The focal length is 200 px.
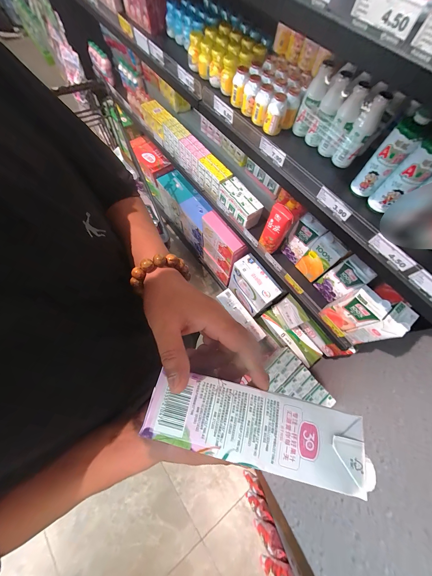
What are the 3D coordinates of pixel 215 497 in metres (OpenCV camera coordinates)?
(-0.005, 1.075, 1.023)

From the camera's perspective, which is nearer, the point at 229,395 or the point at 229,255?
the point at 229,395

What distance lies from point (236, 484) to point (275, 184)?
145.7 cm

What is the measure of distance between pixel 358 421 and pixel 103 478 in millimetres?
292

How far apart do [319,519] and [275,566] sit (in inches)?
6.16

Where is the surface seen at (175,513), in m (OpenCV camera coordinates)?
(-0.205, 1.139, 1.009)

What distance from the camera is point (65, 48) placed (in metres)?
1.060

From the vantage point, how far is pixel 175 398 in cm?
17.8

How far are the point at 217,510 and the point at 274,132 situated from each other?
5.302 feet

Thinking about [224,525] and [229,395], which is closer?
[229,395]

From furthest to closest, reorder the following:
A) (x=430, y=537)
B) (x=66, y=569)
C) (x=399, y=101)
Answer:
(x=66, y=569)
(x=399, y=101)
(x=430, y=537)

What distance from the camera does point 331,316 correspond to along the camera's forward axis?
0.687m

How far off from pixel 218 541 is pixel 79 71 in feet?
8.401

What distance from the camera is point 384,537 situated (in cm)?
34.4

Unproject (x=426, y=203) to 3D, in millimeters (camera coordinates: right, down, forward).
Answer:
(428, -171, 405)

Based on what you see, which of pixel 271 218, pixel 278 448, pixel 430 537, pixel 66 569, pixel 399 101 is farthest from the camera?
pixel 66 569

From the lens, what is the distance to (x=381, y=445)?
1.628 feet

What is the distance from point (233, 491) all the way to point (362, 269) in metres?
1.239

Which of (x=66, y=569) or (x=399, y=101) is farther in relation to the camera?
(x=66, y=569)

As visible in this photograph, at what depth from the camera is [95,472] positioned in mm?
239

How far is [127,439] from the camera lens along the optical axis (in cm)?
24.8

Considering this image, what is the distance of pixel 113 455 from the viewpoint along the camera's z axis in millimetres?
241

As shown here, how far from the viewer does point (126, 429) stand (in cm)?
25.4
